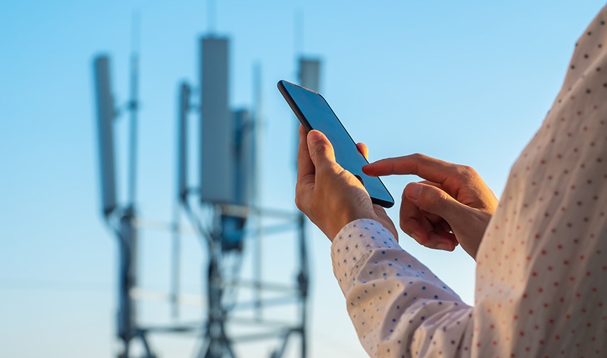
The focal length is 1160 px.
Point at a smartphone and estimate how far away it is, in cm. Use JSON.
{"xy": [335, 135], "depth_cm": 101.3}
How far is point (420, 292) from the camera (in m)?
0.728
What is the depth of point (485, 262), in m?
0.699
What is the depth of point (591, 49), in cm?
68.0
